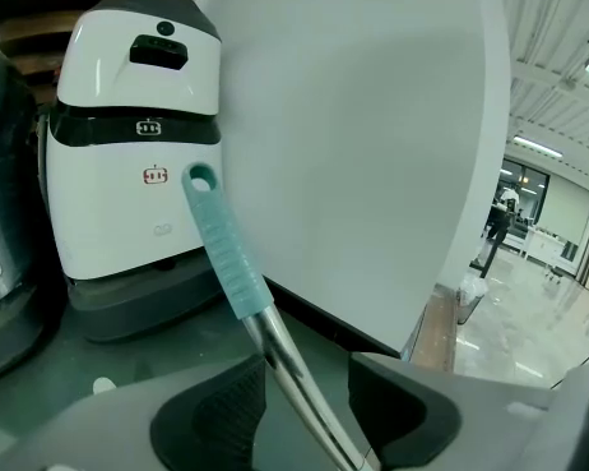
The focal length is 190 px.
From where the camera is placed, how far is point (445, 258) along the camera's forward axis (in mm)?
332

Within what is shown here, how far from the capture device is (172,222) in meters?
0.512

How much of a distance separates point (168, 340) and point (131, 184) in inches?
18.83

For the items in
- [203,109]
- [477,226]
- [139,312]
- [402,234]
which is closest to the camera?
[402,234]

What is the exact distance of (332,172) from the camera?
469mm

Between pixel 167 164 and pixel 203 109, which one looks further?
pixel 203 109

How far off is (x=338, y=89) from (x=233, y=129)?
0.438 m

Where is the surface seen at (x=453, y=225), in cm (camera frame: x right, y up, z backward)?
(31.1, 2.9, -31.2)

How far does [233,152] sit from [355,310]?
703 mm

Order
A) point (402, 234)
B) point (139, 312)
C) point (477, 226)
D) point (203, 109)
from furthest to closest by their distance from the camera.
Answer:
point (477, 226)
point (203, 109)
point (139, 312)
point (402, 234)

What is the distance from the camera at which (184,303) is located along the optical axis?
0.546 m

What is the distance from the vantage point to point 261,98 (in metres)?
0.570

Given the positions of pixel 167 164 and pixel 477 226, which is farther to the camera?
pixel 477 226

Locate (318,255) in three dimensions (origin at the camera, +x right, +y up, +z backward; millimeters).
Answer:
(68, -59, -550)

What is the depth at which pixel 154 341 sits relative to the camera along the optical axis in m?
0.491

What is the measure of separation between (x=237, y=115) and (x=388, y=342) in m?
0.906

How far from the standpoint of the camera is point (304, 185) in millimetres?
534

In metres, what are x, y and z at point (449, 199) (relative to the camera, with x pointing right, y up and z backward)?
(0.298, 0.078, -0.310)

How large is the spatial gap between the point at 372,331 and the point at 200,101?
0.856 meters

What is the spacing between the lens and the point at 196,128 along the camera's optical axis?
20.70 inches

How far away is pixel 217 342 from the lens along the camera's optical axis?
0.535 metres

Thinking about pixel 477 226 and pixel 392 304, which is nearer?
pixel 392 304

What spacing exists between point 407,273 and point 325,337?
36.1 cm
